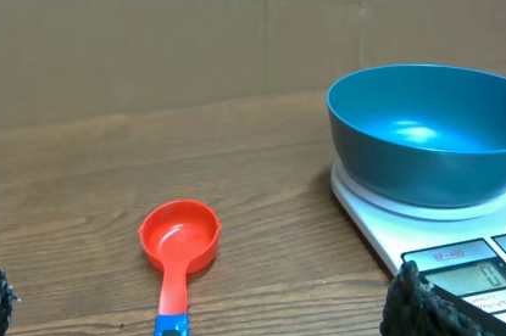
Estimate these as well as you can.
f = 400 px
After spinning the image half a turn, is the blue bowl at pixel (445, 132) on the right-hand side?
No.

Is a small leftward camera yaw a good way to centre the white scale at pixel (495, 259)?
No.

